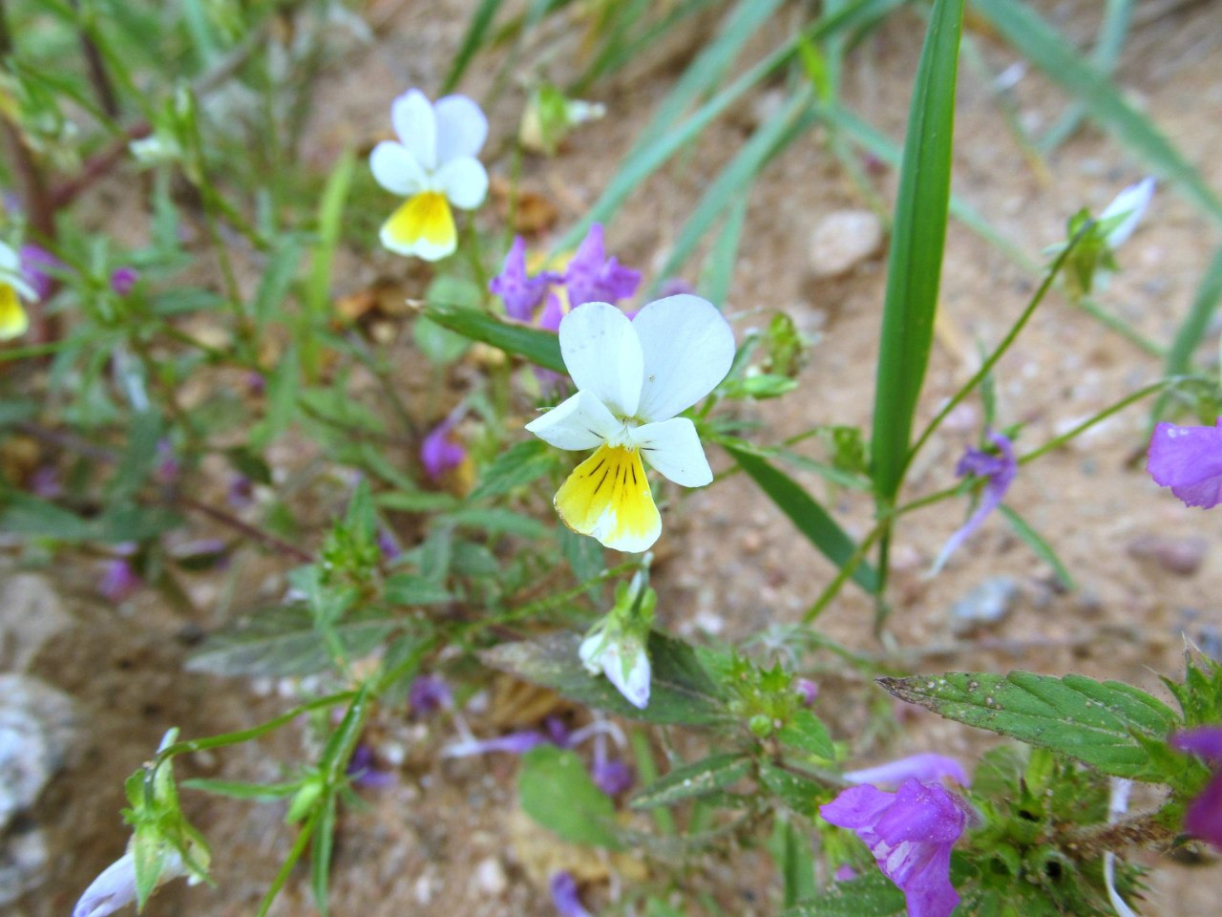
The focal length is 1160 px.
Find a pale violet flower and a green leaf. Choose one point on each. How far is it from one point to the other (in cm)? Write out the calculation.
Pale violet flower: pixel (634, 410), depth ≈ 9.0 cm
Green leaf: pixel (1052, 713), depth ≈ 8.5 cm
Offset in the image plane ≈ 3.8 cm
Depth offset = 9.0 − 8.5 = 0.5 cm
Total distance = √(offset in the image plane² + depth offset²) = √(3.8² + 0.5²) = 3.8 cm
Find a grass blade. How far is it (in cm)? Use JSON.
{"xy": [803, 512], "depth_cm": 12.4}
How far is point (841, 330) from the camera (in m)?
0.179
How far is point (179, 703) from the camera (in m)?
0.154
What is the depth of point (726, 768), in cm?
10.3
